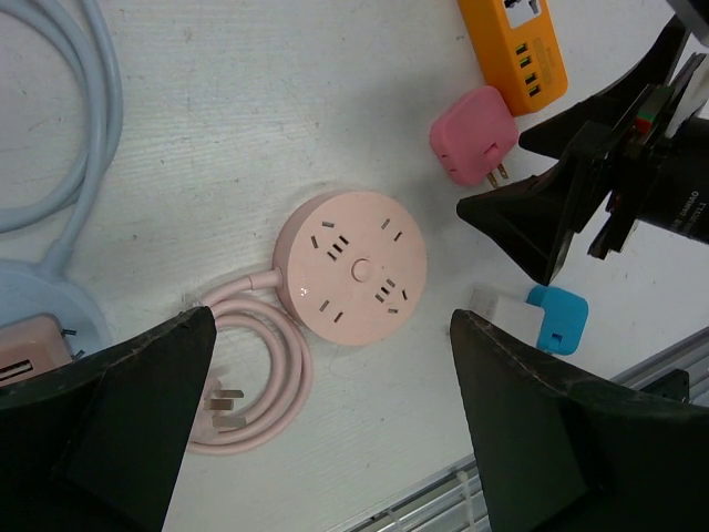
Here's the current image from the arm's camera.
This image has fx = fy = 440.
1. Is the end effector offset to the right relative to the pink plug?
no
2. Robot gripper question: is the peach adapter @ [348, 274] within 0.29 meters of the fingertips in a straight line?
yes
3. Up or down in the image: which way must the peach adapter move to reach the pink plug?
up
